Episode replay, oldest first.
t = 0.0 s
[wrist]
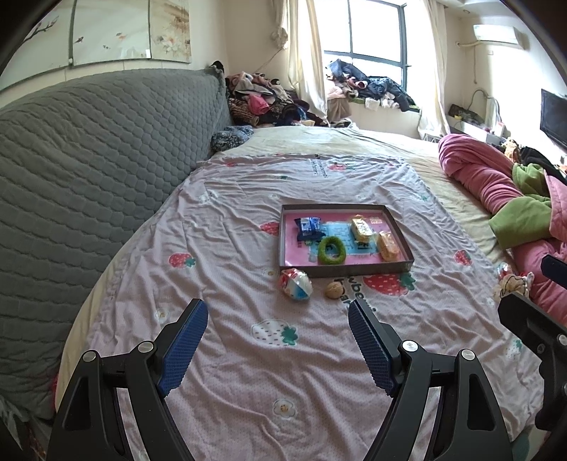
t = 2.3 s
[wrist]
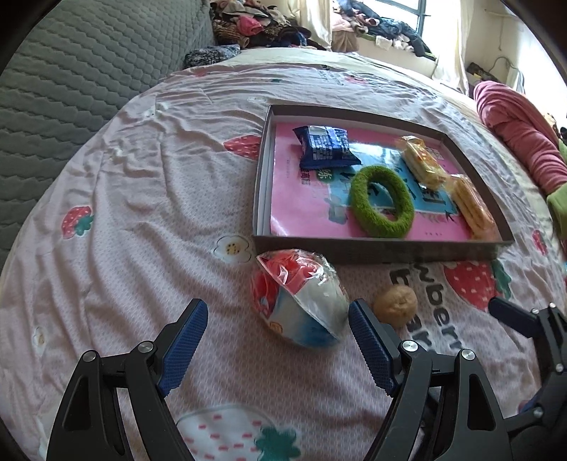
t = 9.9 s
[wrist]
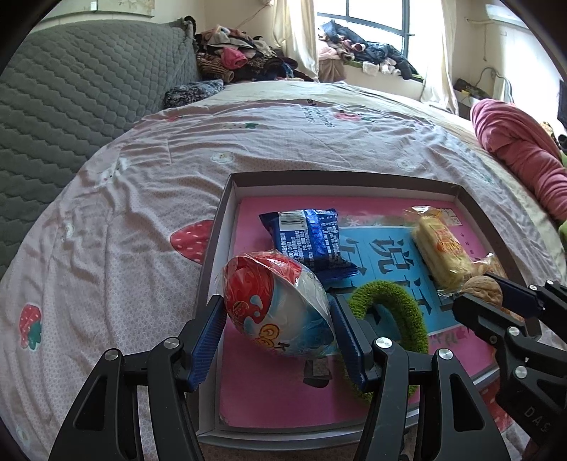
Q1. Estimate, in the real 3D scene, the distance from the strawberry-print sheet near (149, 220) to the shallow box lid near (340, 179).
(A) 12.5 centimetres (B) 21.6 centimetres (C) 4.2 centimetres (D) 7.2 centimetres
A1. B

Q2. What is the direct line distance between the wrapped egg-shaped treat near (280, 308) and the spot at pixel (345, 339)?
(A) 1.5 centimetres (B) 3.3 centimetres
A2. B

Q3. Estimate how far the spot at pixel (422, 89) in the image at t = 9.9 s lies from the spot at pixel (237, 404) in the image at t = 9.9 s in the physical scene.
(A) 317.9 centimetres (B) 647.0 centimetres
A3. A

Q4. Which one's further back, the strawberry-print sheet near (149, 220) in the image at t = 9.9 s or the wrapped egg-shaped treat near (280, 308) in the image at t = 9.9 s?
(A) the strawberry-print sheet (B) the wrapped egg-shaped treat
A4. A

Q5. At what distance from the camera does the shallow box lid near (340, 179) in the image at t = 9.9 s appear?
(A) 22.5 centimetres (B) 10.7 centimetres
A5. A

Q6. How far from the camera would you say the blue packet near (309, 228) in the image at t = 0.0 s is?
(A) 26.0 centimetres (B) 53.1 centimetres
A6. B

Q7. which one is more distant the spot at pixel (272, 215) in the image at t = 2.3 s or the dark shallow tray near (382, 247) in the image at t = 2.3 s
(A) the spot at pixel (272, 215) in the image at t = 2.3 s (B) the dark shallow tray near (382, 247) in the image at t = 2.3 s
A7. A

